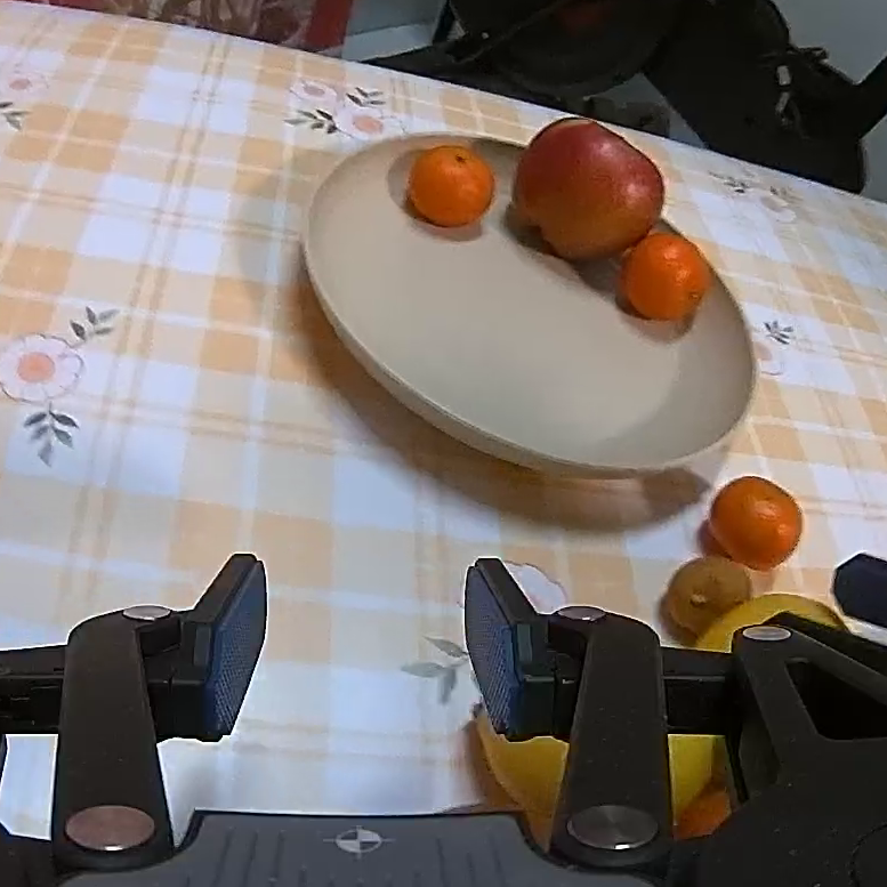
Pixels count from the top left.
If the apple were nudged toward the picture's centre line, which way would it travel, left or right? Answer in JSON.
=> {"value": "left"}
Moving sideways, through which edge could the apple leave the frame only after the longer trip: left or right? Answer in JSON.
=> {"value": "left"}
